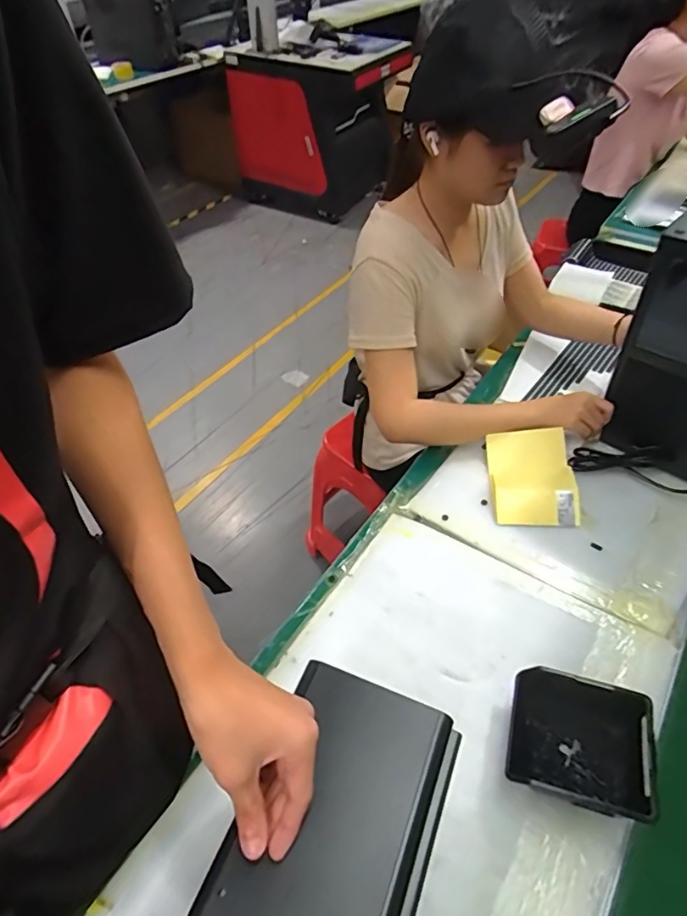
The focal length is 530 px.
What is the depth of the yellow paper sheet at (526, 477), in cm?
83.5
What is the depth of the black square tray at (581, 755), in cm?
55.9
